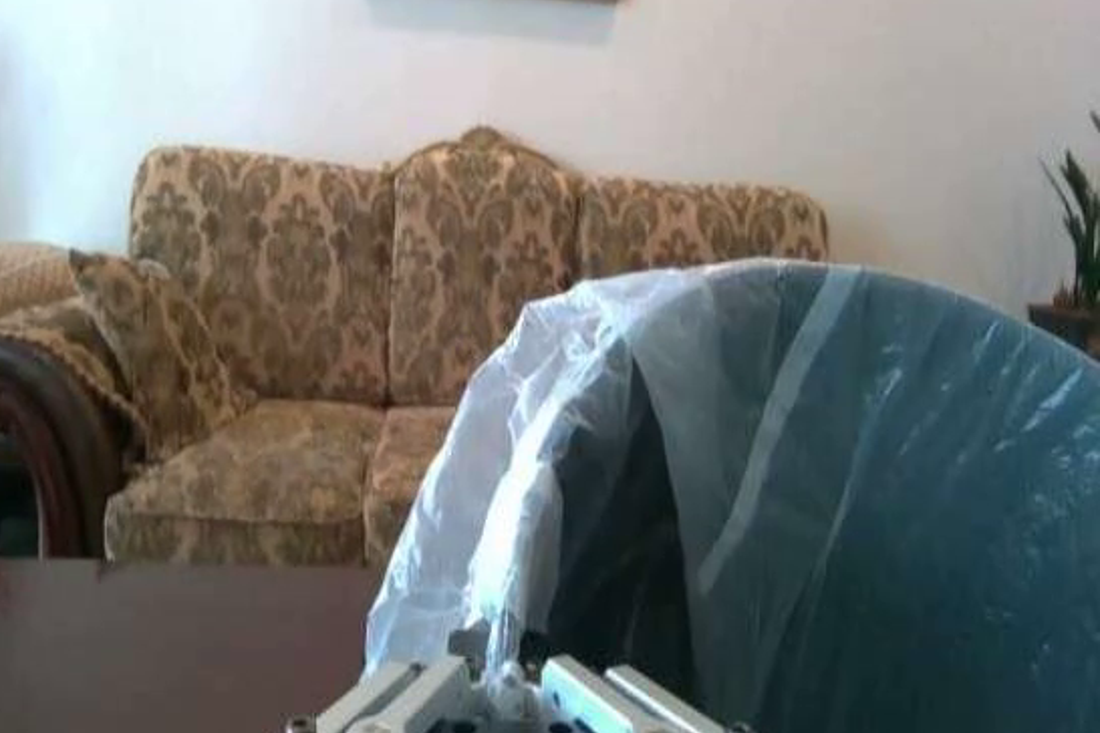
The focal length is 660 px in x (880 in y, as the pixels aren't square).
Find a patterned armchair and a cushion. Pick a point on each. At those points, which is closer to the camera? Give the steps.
Patterned armchair: at (355, 290), depth ≈ 189.7 cm
Cushion: at (264, 492), depth ≈ 136.5 cm
Depths: 136.5 < 189.7
Closer to the camera: cushion
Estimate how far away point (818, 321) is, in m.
0.246
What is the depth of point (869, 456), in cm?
24.9
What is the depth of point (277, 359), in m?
1.872
